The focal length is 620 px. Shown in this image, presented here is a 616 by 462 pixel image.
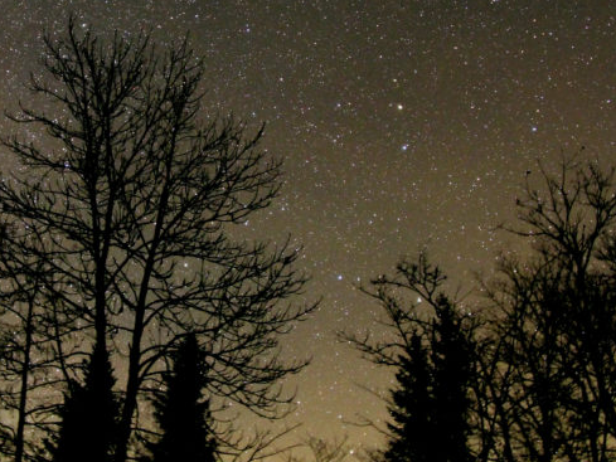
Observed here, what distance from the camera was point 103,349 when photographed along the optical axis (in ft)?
22.8

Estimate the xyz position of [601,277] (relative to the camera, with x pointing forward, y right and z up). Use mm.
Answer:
(13427, 5610, -868)

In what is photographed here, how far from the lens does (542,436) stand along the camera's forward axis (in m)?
14.0

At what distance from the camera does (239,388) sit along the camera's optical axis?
24.3 feet

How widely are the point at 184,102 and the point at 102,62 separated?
1.15m

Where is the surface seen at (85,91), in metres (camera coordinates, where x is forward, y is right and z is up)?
(7.37, -2.78, 1.74)

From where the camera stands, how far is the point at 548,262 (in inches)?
555

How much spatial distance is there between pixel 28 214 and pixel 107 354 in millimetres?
1861

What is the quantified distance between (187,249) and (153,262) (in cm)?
45

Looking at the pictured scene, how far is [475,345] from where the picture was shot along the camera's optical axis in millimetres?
14143

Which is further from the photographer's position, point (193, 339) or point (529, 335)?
point (529, 335)

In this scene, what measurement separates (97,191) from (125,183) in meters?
0.35

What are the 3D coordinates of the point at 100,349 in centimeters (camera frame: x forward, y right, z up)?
(691, -236, -135)

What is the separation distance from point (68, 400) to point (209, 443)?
173 centimetres

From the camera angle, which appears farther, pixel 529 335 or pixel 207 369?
pixel 529 335

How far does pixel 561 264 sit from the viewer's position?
46.2 ft

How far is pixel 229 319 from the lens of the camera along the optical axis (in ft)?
24.1

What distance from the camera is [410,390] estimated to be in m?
23.7

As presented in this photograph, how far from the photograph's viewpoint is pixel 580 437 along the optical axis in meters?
13.2

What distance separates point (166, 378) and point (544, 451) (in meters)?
9.55

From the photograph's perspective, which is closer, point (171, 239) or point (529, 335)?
point (171, 239)
